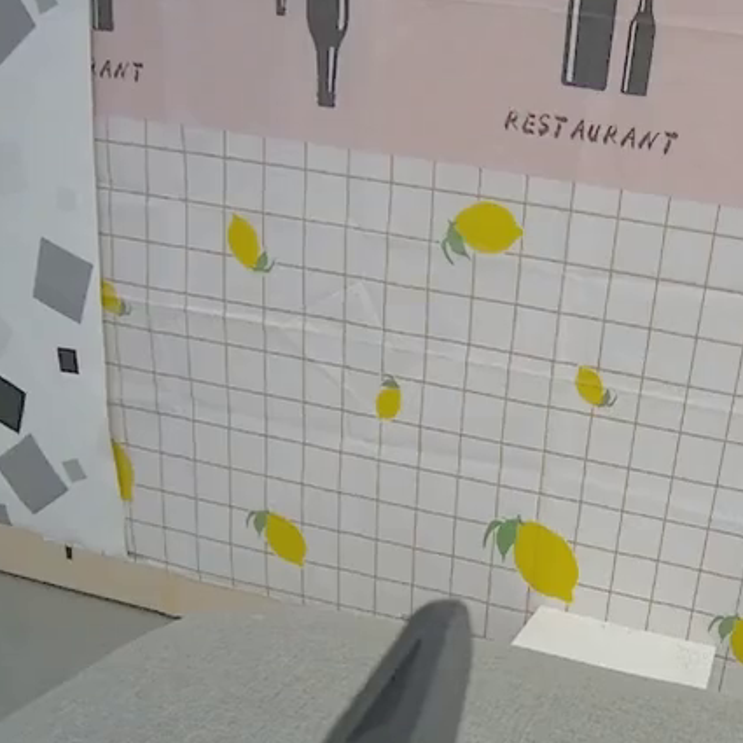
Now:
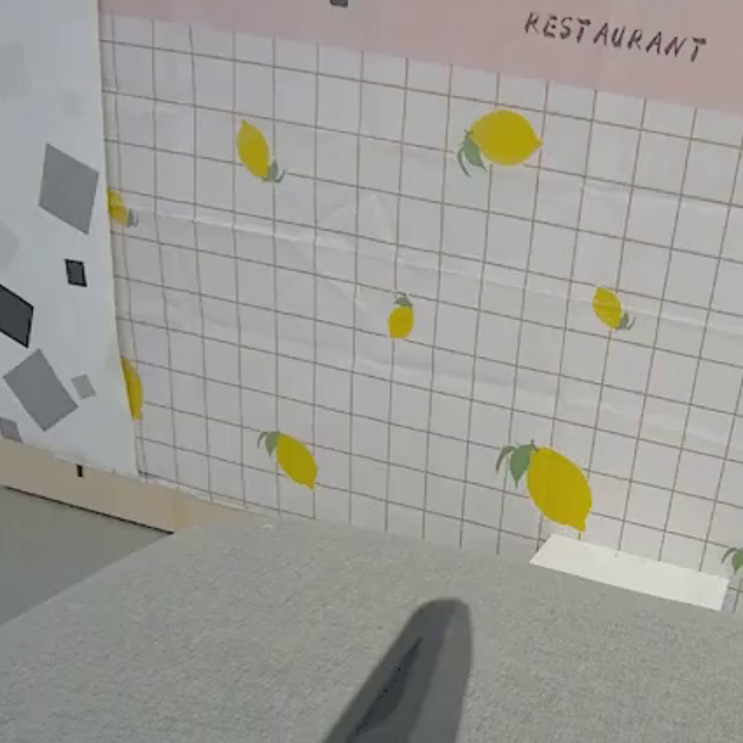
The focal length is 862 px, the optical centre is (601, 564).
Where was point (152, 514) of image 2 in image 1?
[142, 595]
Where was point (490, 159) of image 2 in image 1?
[473, 248]
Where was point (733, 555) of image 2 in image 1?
[719, 623]
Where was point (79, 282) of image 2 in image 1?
[71, 369]
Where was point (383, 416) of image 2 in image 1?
[371, 494]
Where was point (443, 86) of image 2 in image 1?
[427, 180]
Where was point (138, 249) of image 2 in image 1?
[130, 336]
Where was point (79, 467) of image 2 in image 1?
[68, 549]
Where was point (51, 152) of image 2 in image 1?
[45, 246]
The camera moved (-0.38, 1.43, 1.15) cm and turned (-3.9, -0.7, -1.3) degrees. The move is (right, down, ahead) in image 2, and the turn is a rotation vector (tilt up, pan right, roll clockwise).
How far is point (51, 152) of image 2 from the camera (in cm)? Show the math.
Same point in image 1: (45, 246)
Lens distortion: too large to triangulate
Estimated depth ≈ 98.8 cm
